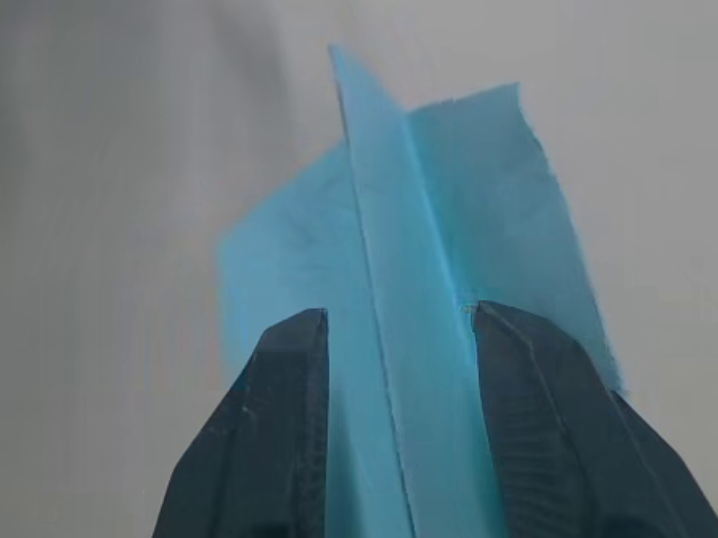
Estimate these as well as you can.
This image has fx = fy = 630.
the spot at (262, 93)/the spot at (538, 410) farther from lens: spot at (262, 93)
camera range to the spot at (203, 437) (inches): 3
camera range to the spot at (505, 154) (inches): 5
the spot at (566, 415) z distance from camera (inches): 3
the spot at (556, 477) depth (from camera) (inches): 3
